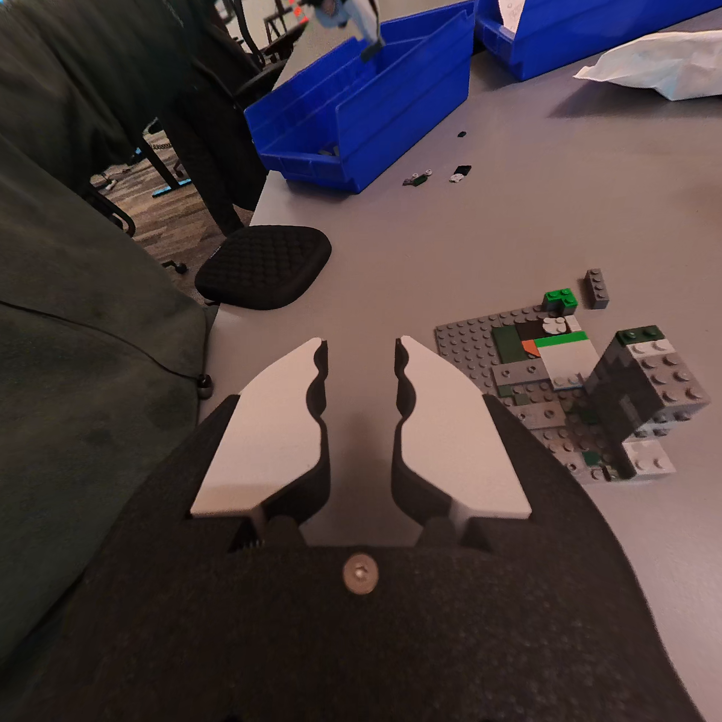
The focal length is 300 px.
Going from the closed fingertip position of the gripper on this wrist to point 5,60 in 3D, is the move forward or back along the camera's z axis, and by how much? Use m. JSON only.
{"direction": "forward", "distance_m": 0.133}

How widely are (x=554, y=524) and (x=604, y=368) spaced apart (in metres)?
0.140

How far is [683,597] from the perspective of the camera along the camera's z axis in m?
0.134

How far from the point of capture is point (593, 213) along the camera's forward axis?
0.273m

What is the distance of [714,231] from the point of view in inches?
8.96

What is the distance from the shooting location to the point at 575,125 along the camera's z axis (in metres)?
0.356

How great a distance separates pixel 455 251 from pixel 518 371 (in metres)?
0.148

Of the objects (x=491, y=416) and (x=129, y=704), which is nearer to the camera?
(x=129, y=704)

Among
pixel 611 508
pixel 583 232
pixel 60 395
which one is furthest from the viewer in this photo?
pixel 583 232

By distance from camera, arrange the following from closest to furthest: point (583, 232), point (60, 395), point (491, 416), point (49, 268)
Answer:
point (491, 416) → point (60, 395) → point (49, 268) → point (583, 232)

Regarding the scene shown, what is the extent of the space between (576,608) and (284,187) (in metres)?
0.585

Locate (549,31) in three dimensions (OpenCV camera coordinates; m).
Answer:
(0.255, -0.446, 0.409)

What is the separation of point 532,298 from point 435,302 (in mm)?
76

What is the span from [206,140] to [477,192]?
3.808ft

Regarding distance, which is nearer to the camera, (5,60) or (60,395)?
(60,395)

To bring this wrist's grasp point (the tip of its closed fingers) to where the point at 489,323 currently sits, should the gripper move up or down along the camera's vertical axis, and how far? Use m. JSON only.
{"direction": "up", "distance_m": 0.021}

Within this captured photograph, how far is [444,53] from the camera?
39.7 centimetres

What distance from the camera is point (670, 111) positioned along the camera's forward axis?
0.319 metres

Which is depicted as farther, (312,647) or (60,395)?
(60,395)

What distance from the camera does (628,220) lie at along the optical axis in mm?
257

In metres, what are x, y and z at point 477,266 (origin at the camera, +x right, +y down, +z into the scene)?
(0.107, -0.088, 0.280)

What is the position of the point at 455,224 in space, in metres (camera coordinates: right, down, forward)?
(0.100, -0.145, 0.321)

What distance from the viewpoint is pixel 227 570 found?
0.050 metres

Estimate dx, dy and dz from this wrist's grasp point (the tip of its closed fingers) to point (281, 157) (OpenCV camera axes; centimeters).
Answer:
(-11.7, -29.0, 30.0)

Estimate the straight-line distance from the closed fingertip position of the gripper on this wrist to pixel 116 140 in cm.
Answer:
44.7

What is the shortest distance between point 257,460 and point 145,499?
23mm

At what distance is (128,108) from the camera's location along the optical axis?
1.167 ft
